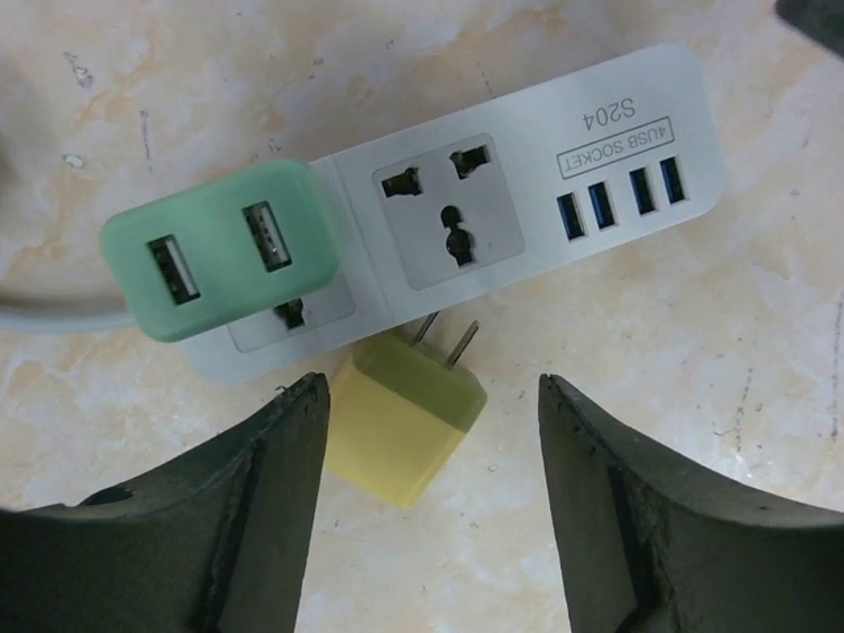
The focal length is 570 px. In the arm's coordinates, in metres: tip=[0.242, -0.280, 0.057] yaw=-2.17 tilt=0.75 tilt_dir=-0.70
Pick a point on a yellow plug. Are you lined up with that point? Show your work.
Yellow plug: pixel (405, 416)
Where the gripper would land, going straight down: (427, 376)
Error right in the image: about -0.007 m
Error up in the image: about -0.012 m
Image right, in the arm's axes = (cos(yaw), sin(yaw)) = (cos(-2.17), sin(-2.17)) = (-0.564, -0.826)
Image up, in the arm's axes = (-sin(yaw), cos(yaw)) = (0.826, -0.564)
Move = error right * image right + error up * image up = -0.007 * (-0.564, -0.826) + (-0.012) * (0.826, -0.564) = (-0.006, 0.013) m
Goal = tip + move = (0.242, -0.280) + (-0.006, 0.013) = (0.236, -0.267) m
Length of the move = sqrt((-0.006)^2 + 0.013^2) = 0.014 m
Lined up (within 0.02 m)? 0.014 < 0.02, so yes
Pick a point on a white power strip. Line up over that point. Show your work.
White power strip: pixel (603, 147)
Where the gripper would land, going straight down: (427, 376)
Error right in the image: about 0.047 m
Error up in the image: about 0.064 m
Image right, in the arm's axes = (cos(yaw), sin(yaw)) = (cos(-2.17), sin(-2.17)) = (-0.564, -0.826)
Image up, in the arm's axes = (-sin(yaw), cos(yaw)) = (0.826, -0.564)
Move = error right * image right + error up * image up = 0.047 * (-0.564, -0.826) + 0.064 * (0.826, -0.564) = (0.026, -0.075) m
Goal = tip + move = (0.242, -0.280) + (0.026, -0.075) = (0.268, -0.355) m
Length of the move = sqrt(0.026^2 + (-0.075)^2) = 0.079 m
Lined up to begin with (within 0.02 m)? 0.079 >= 0.02, so no
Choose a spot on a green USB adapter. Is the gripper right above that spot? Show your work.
Green USB adapter: pixel (220, 252)
Where the gripper would land, going straight down: (427, 376)
Error right in the image: about -0.041 m
Error up in the image: about 0.036 m
Image right, in the arm's axes = (cos(yaw), sin(yaw)) = (cos(-2.17), sin(-2.17)) = (-0.564, -0.826)
Image up, in the arm's axes = (-sin(yaw), cos(yaw)) = (0.826, -0.564)
Move = error right * image right + error up * image up = -0.041 * (-0.564, -0.826) + 0.036 * (0.826, -0.564) = (0.053, 0.014) m
Goal = tip + move = (0.242, -0.280) + (0.053, 0.014) = (0.295, -0.266) m
Length of the move = sqrt(0.053^2 + 0.014^2) = 0.055 m
Lined up (within 0.02 m)? 0.055 >= 0.02, so no
